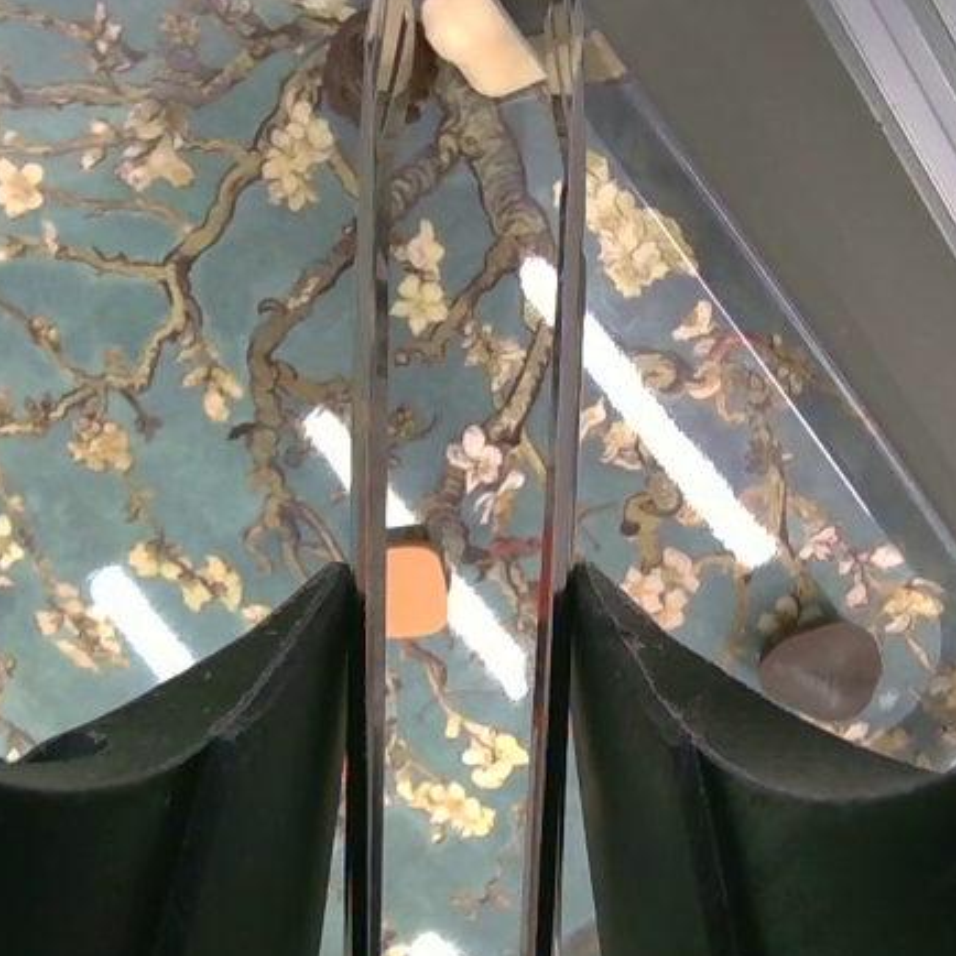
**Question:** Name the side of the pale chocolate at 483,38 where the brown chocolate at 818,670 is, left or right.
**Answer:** right

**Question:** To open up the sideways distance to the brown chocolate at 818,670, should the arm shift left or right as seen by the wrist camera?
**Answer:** left

